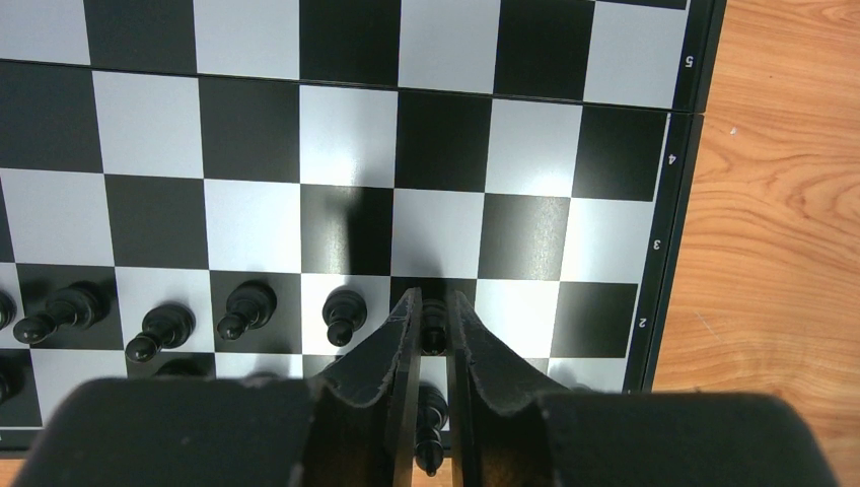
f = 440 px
Operator: The black pawn seen at (168, 320) — real length? (in cm) Just the number.
Robot: 2.3
Operator: Estimate the distance from the camera to the black pawn seen at (168, 320). (in cm) Just the number.
Robot: 15.0
